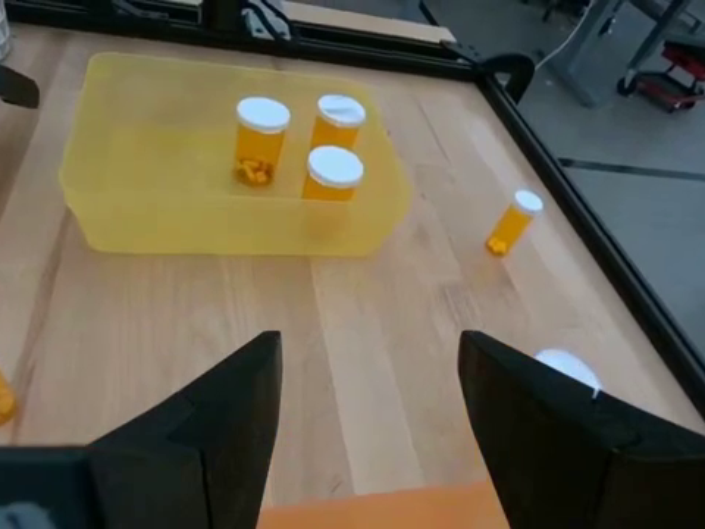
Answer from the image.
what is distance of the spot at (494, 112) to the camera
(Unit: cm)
Roughly 65.8 cm.
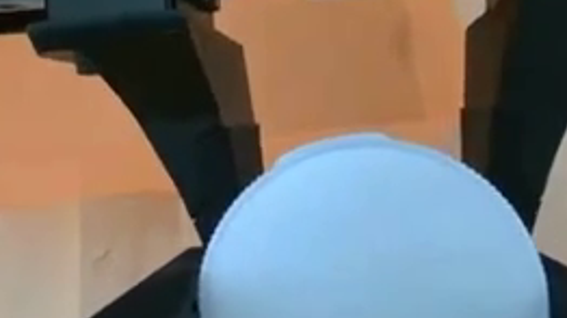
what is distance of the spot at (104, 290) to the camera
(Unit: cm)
Roughly 32.2 cm.
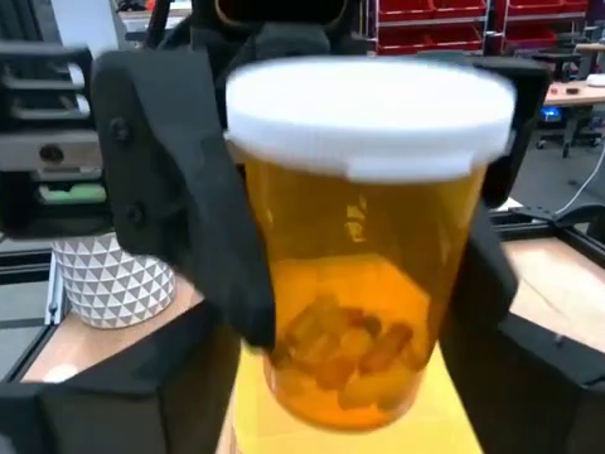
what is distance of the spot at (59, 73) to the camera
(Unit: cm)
Roughly 11.1 cm.
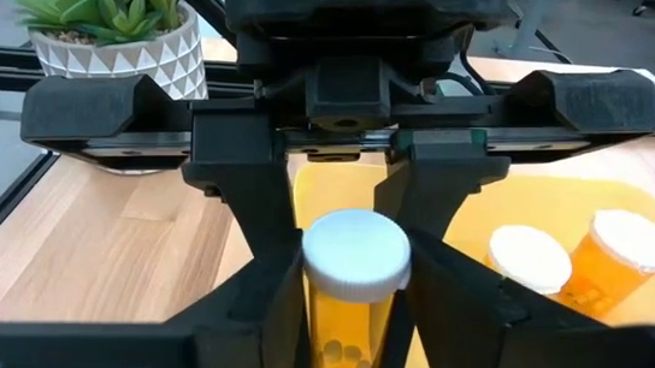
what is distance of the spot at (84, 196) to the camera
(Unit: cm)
Roughly 33.1 cm.
